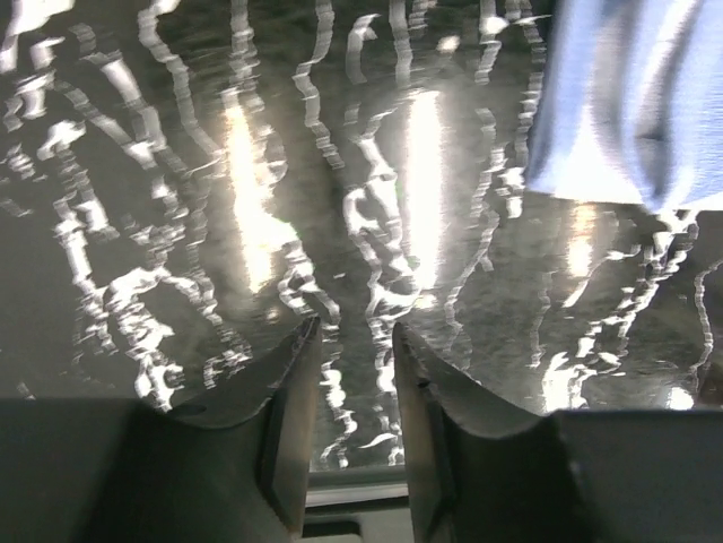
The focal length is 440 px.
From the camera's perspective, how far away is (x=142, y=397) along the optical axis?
10.47 inches

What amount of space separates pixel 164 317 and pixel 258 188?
0.092m

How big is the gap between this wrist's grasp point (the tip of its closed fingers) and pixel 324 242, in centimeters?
9.2

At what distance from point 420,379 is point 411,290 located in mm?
156

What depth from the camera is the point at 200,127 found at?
204 millimetres

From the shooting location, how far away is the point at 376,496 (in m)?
0.317

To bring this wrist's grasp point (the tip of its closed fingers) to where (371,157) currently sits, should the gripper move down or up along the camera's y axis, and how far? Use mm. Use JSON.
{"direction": "up", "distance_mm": 77}

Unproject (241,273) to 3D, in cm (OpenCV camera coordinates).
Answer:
(-6.5, -0.1, 23.6)

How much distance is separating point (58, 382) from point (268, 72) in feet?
0.708

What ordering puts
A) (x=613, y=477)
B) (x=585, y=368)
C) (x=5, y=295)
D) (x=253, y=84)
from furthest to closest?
(x=585, y=368) → (x=5, y=295) → (x=253, y=84) → (x=613, y=477)

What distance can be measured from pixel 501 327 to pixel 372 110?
144mm

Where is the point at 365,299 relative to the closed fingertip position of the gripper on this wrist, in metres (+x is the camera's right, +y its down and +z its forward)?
(0.003, -0.006, 0.098)

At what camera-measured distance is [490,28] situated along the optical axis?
0.639 ft

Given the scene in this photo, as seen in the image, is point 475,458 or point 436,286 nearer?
point 475,458

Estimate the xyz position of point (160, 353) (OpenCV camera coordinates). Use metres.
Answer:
(-0.117, 0.045, 0.254)

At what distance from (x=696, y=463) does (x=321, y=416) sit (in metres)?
0.266

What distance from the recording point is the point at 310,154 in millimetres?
213

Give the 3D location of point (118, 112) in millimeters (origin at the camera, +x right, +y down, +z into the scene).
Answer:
(-112, -74, 199)

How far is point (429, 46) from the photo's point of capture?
0.196 meters

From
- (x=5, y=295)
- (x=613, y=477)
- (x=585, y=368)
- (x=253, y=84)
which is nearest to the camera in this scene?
(x=613, y=477)

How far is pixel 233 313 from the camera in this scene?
0.808 feet

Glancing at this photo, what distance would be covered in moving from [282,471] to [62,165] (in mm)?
205

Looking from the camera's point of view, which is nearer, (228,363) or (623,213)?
(623,213)

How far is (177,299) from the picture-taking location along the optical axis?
240 mm

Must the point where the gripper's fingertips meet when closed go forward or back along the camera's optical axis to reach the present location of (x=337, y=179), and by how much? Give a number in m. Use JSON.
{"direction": "forward", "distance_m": 0.069}

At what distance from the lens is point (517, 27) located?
19.5cm

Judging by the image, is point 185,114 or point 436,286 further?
point 436,286
